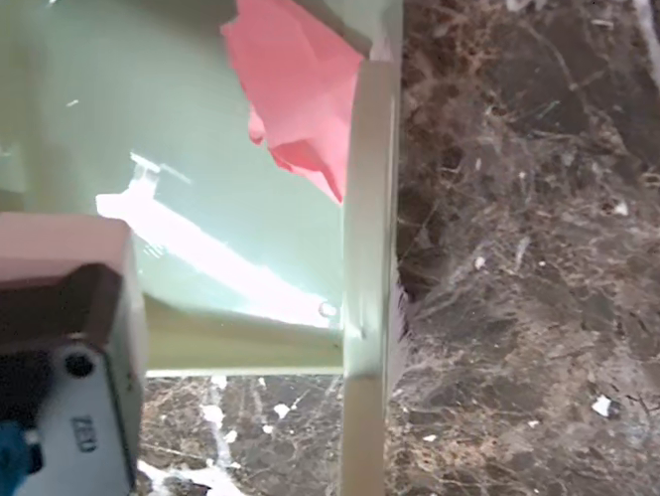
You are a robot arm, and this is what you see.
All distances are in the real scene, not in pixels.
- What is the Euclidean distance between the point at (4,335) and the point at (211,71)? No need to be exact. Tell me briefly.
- Just about 12 cm.
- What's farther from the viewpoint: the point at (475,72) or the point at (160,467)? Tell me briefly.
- The point at (160,467) lies farther out.
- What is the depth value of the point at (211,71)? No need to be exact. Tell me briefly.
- The camera is 20 cm from the point at (211,71).
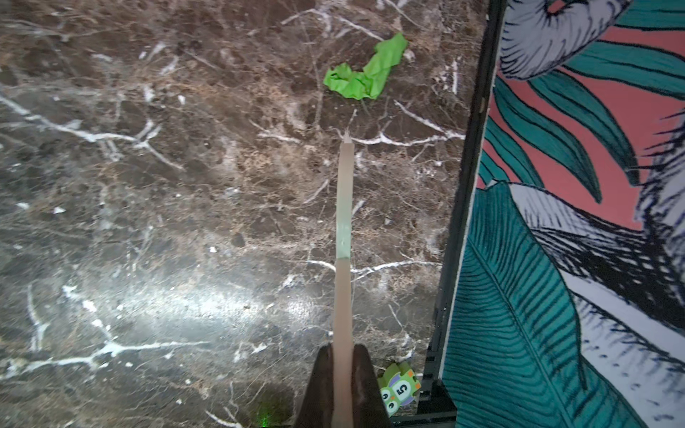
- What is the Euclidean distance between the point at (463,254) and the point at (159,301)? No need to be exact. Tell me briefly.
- Just about 45 cm.
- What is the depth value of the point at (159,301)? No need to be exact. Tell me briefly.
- The camera is 28 cm from the point at (159,301).
